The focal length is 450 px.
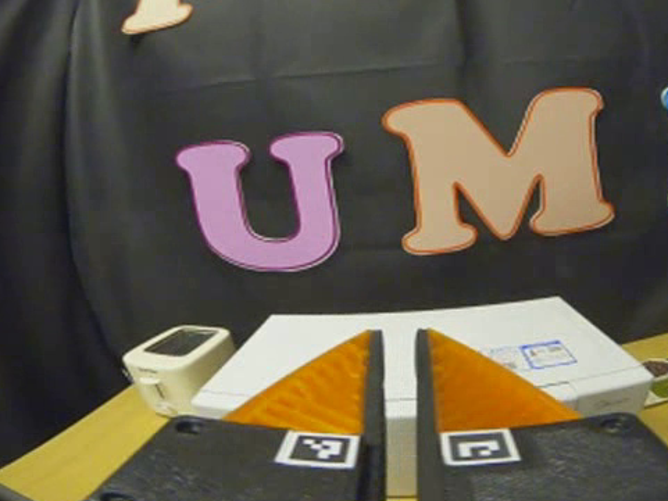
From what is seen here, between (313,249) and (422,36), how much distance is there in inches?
17.17

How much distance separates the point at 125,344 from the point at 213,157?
47.6 cm

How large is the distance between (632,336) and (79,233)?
1.067m

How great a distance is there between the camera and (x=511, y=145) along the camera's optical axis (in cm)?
62.5

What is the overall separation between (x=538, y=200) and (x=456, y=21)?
1.188 feet

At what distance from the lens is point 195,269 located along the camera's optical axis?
2.524ft

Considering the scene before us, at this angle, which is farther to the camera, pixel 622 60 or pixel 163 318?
pixel 163 318

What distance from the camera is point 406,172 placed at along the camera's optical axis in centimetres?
67.1

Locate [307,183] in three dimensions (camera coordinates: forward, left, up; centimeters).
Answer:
(69.7, 4.3, 11.9)

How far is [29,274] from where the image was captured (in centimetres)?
71.9

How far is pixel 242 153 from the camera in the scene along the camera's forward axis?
0.703 m

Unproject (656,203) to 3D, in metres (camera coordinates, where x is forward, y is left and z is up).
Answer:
(0.601, -0.539, 0.066)

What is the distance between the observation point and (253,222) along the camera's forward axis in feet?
2.395

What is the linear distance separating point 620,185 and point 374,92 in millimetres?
444

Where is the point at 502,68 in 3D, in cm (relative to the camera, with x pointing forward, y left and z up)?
(59.9, -26.1, 31.9)

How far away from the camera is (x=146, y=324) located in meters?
0.808

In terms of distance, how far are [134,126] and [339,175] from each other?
0.405m

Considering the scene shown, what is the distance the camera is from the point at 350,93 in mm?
662

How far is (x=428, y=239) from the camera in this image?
0.675 metres
